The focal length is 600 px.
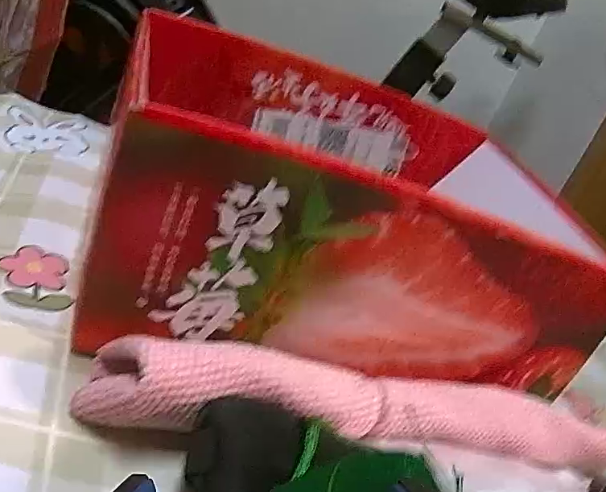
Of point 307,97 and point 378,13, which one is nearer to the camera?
point 307,97

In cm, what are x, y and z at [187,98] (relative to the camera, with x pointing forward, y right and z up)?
(44.2, -8.6, 11.3)

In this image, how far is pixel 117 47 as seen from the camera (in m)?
1.07

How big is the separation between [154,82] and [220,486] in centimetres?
31.9

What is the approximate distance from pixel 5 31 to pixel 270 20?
2.156 feet

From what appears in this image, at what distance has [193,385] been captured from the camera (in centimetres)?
23.3

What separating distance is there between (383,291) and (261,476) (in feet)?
0.38

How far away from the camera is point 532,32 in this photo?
127.6cm

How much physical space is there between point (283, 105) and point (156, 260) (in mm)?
240

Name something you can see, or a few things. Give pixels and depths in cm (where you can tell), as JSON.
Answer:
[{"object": "exercise bike", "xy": [460, 3]}, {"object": "black eye mask", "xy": [235, 454], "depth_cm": 21.4}]

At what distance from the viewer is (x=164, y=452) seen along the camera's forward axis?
24.6 cm

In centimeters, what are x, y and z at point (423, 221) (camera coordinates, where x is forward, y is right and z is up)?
(27.1, 5.5, 1.2)

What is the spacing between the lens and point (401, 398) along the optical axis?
11.51 inches

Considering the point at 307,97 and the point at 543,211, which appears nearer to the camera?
the point at 543,211

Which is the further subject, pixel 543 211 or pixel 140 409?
pixel 543 211

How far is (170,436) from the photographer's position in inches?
10.06

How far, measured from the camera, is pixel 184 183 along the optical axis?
240mm

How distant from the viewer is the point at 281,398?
0.26 metres
